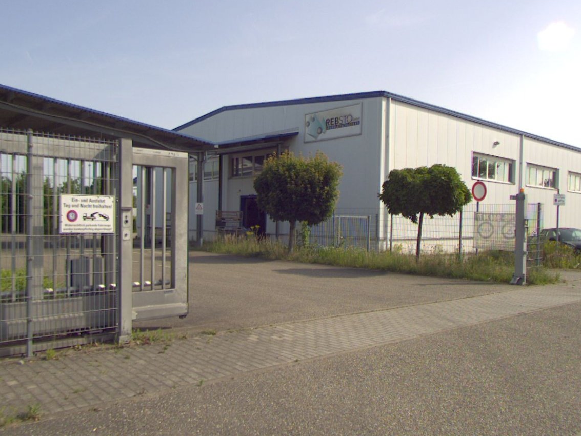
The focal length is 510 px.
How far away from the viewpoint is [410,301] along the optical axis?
925cm

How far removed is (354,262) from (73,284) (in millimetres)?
12210

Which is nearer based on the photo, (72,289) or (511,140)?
(72,289)

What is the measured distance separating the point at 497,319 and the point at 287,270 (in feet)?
25.4

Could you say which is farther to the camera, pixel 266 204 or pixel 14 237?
pixel 266 204

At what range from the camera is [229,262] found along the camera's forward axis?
1704 centimetres

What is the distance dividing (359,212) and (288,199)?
320 inches

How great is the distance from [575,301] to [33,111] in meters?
20.0

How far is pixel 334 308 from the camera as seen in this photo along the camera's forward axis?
8.27 meters

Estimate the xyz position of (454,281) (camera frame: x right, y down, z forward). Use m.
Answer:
(4.05, 1.52, 12.91)

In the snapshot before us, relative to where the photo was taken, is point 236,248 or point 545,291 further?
point 236,248

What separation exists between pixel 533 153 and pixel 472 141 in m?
8.61

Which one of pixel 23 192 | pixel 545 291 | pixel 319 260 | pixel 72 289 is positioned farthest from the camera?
pixel 319 260

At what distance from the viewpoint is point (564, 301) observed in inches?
401

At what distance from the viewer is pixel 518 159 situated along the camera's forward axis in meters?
35.5

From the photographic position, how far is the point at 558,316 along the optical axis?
27.9 ft

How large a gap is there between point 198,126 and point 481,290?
29094 mm

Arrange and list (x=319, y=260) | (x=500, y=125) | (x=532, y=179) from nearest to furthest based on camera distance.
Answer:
1. (x=319, y=260)
2. (x=500, y=125)
3. (x=532, y=179)

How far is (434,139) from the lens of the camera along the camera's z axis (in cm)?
2833

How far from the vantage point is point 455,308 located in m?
8.97

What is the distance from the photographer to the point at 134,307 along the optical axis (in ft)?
19.4

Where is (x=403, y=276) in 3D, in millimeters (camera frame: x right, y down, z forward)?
(3012, 1528, 13876)

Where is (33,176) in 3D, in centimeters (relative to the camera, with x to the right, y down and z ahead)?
(-269, -42, 516)
